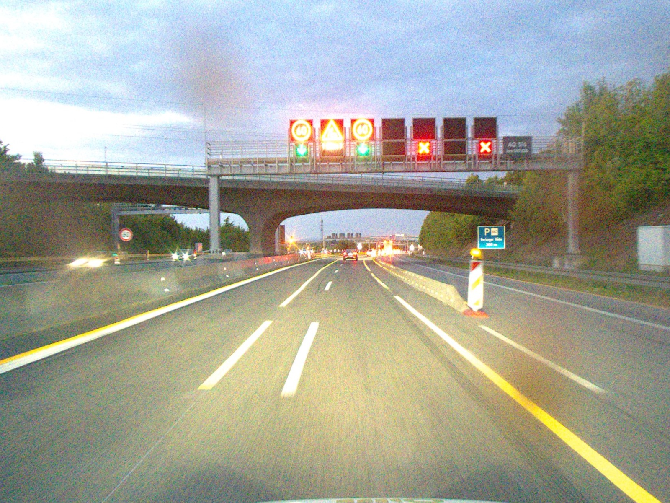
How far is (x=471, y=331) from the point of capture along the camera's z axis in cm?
1297

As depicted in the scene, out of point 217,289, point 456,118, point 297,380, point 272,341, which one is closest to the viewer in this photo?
point 297,380

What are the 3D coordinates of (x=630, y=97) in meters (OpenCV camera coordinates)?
(23.65, -11.73, 53.46)

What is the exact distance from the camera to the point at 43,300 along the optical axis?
12882 millimetres

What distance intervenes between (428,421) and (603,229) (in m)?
43.9

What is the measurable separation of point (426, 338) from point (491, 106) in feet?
98.4

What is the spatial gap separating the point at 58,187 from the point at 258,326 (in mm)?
51486

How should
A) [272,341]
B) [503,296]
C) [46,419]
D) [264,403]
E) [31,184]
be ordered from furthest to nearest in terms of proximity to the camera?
[31,184] → [503,296] → [272,341] → [264,403] → [46,419]

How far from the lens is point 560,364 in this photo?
30.4ft

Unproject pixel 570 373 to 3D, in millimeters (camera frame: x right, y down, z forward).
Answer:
(3025, 1487, 8603)

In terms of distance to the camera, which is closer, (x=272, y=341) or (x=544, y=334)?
(x=272, y=341)

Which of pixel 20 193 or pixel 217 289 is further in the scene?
pixel 20 193

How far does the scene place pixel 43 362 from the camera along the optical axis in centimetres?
932

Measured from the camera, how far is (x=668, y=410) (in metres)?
6.58

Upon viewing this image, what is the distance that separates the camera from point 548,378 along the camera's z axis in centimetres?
821

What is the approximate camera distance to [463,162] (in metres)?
40.6

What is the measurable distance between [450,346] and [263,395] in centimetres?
457

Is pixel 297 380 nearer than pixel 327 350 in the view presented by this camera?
Yes

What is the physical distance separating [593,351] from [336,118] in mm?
30624

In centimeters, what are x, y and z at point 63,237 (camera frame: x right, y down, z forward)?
(-3103, -151, 7817)

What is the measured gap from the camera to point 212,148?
132ft

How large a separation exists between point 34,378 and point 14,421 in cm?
211

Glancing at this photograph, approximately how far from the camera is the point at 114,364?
907cm
